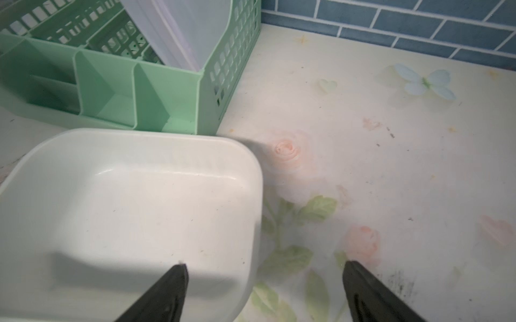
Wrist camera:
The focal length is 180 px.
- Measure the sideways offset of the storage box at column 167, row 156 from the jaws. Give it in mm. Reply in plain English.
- The side offset from the fingertips to the storage box at column 167, row 156 works out to 120 millimeters to the left.
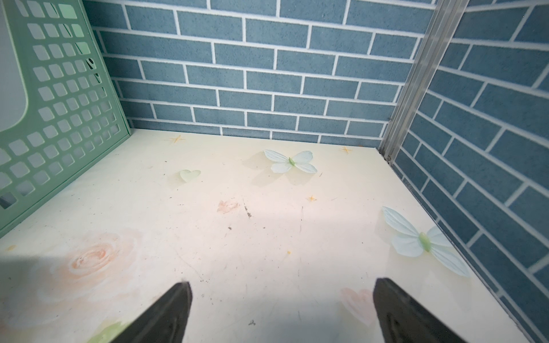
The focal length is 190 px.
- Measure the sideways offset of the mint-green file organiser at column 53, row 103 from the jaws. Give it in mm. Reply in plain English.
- The side offset from the fingertips to the mint-green file organiser at column 53, row 103 works out to 309 millimeters to the left.
